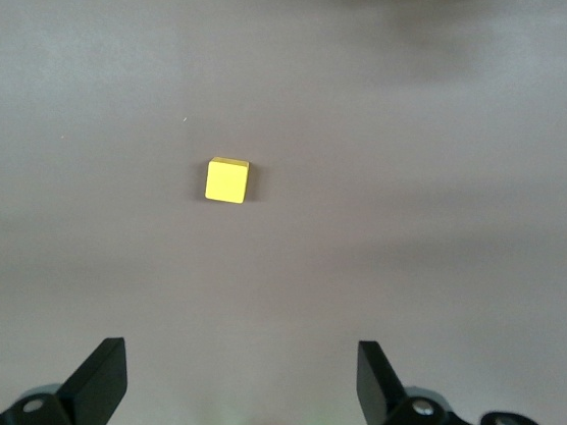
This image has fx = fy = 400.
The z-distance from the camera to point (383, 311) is 24.4 in.
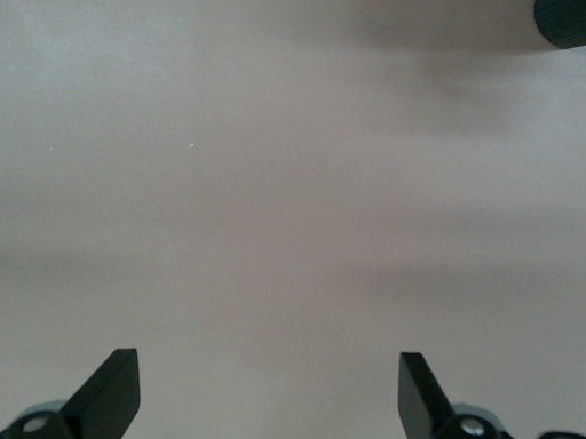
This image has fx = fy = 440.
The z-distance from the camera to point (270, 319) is 23.8 in.
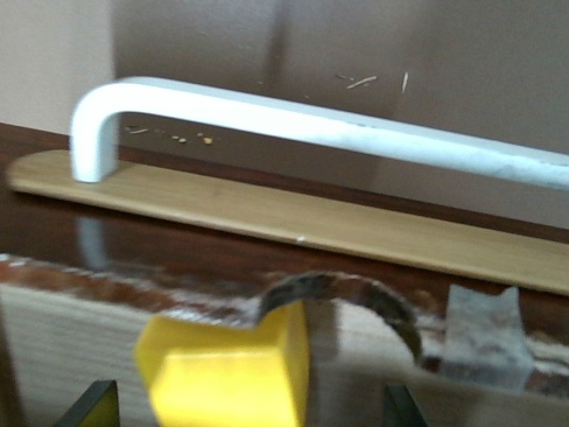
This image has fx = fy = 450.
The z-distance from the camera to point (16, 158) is 5.8 in.
